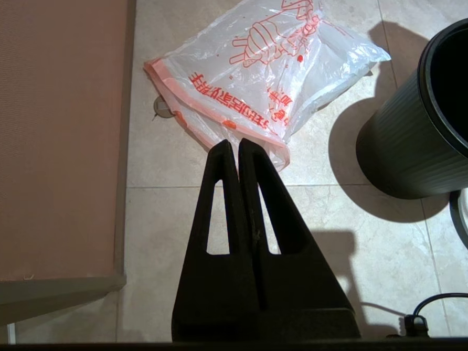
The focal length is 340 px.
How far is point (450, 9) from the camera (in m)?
0.88
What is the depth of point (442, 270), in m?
0.66
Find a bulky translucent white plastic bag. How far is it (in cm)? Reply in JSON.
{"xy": [270, 63], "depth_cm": 73.7}
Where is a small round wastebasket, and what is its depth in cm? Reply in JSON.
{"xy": [448, 139], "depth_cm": 44.9}
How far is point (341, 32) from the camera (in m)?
0.75
